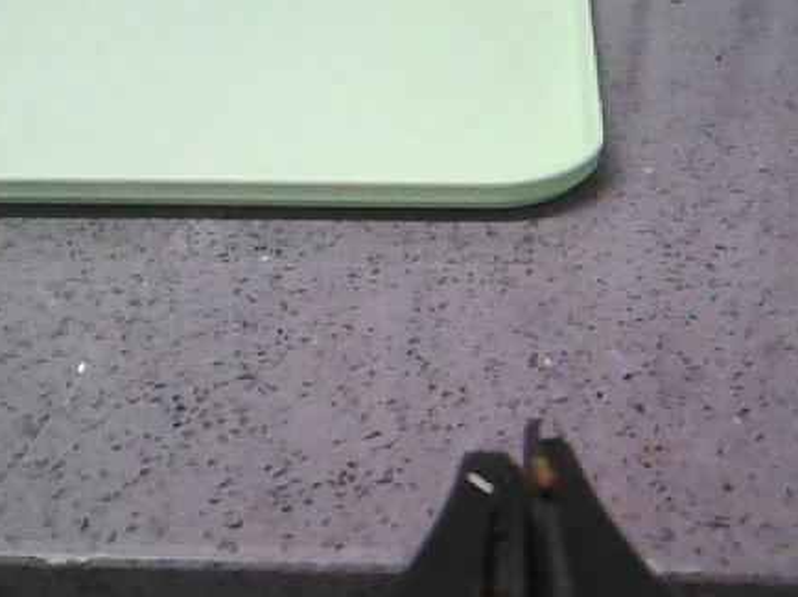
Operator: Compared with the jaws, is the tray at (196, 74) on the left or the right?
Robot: From what I can see, left.
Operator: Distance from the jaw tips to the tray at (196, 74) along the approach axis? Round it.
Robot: Approximately 28 centimeters.
